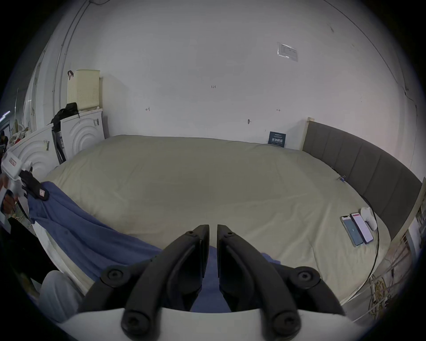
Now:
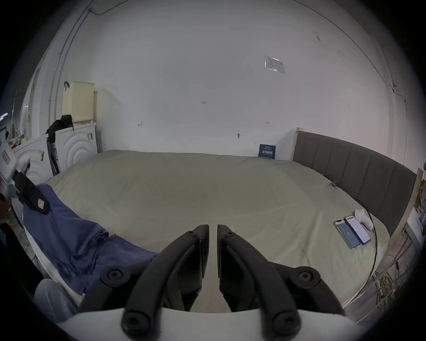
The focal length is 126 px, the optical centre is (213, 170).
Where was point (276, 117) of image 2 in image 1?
[288, 105]
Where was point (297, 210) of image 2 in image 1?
[307, 201]
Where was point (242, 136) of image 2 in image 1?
[252, 123]
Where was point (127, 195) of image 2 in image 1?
[135, 180]
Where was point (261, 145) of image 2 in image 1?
[271, 132]
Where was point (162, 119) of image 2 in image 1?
[170, 103]
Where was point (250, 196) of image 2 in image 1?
[260, 184]
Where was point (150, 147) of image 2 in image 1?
[158, 131]
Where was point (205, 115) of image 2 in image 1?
[215, 100]
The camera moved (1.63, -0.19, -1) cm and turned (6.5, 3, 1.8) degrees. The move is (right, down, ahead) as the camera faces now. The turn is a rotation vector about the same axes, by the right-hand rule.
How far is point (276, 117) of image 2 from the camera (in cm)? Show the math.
Same point in image 1: (288, 105)
Lens distortion: too large to triangulate
Depth by eye ~ 105.0 cm
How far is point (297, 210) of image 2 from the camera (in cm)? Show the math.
Same point in image 1: (307, 201)
Lens distortion: too large to triangulate
Depth by eye ~ 38.6 cm
